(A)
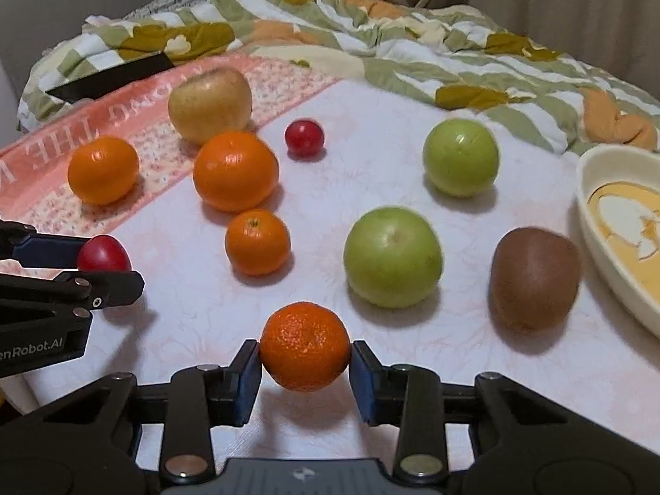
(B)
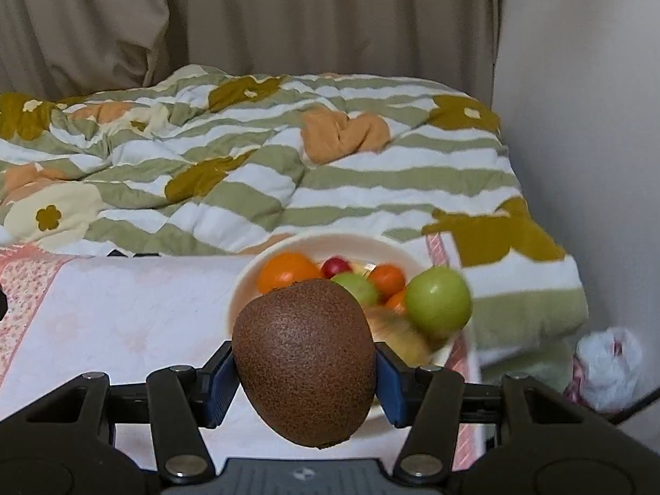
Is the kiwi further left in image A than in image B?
no
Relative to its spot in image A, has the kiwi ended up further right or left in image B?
left
